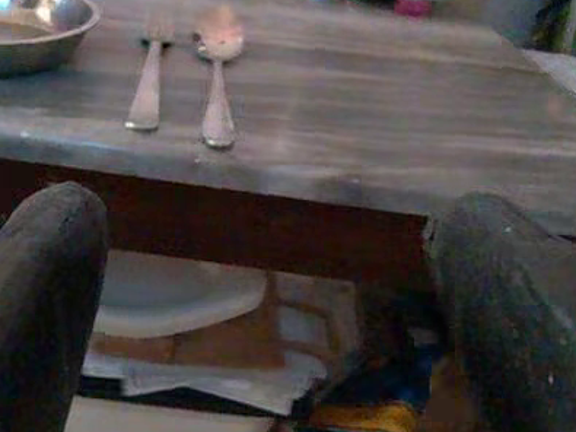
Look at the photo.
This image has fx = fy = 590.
[request] Where in the image do you see a spoon, and how far from the camera (in cm)? Don't guess: give can't see it if it isn't shown.
[reply] (218,70), 38.1 cm
[request] Where in the image can you see the fork? Don't guess: give can't see it if it isn't shown.
[reply] (148,70)
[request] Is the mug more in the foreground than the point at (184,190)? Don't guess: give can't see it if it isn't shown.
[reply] can't see it
